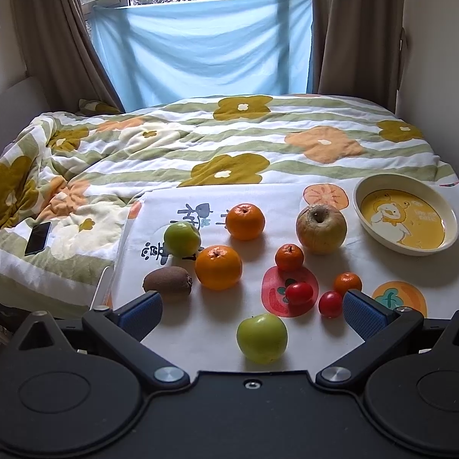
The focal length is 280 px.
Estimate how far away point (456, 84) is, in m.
0.87
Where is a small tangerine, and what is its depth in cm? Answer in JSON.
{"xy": [289, 256], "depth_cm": 37.3}
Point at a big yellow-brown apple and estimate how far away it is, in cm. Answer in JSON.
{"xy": [321, 228], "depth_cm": 36.7}
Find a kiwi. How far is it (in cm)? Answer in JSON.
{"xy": [168, 283], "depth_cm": 34.1}
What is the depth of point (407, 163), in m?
0.89
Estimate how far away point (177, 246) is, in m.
0.39
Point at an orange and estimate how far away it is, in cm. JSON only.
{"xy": [245, 221], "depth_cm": 40.9}
